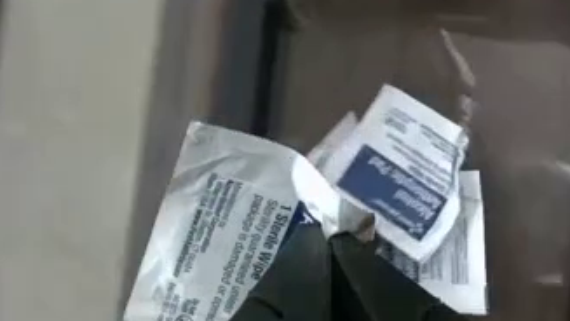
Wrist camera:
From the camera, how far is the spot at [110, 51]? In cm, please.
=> 29.5 cm
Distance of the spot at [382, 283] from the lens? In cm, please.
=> 8.1 cm
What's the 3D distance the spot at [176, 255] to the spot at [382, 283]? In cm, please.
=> 4.8 cm
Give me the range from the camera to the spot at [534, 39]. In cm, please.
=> 21.2 cm
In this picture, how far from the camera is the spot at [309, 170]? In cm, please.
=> 10.8 cm
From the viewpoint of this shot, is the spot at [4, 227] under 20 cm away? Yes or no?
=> No
